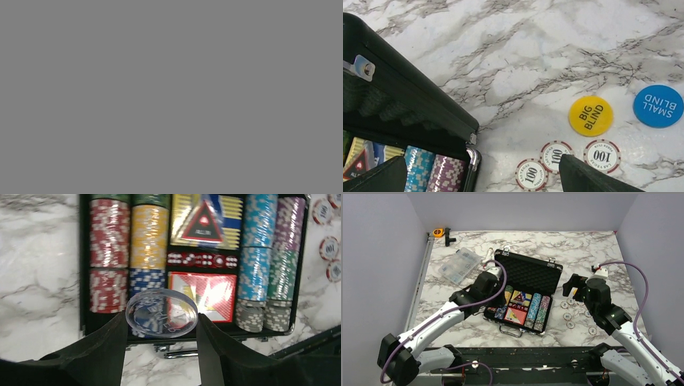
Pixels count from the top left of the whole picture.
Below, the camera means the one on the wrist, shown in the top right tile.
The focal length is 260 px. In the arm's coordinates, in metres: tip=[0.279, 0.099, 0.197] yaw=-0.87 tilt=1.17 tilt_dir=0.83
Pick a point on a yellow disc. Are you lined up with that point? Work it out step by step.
Yellow disc: at (590, 115)
Spot straight below the gripper: (532, 183)
Offset right in the picture ≈ 0.074 m
Offset up in the picture ≈ 0.077 m
Picture right, in the arm's axes = (cos(yaw), sin(yaw)) = (cos(-0.87), sin(-0.87)) = (0.645, -0.764)
Picture up, in the arm's axes = (-sin(yaw), cos(yaw)) = (0.764, 0.645)
Move = offset right · picture right + offset up · picture up = 0.074 · (0.645, -0.764) + 0.077 · (0.764, 0.645) = (0.107, -0.007) m
Target = tip + move = (0.279, 0.099) + (0.107, -0.007) = (0.386, 0.092) m
Length of the move = √(0.107² + (-0.007)²) = 0.107 m
Lined up (within 0.02 m)? 0.107 ≥ 0.02, so no
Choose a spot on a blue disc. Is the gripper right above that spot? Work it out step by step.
Blue disc: at (658, 105)
Spot straight below the gripper: (532, 183)
Offset right in the picture ≈ 0.148 m
Offset up in the picture ≈ 0.081 m
Picture right, in the arm's axes = (cos(yaw), sin(yaw)) = (cos(-0.87), sin(-0.87)) = (0.645, -0.764)
Picture up, in the arm's axes = (-sin(yaw), cos(yaw)) = (0.764, 0.645)
Move = offset right · picture right + offset up · picture up = 0.148 · (0.645, -0.764) + 0.081 · (0.764, 0.645) = (0.157, -0.061) m
Target = tip + move = (0.279, 0.099) + (0.157, -0.061) = (0.436, 0.038) m
Length of the move = √(0.157² + (-0.061)²) = 0.168 m
Lined up (within 0.02 m)? 0.168 ≥ 0.02, so no
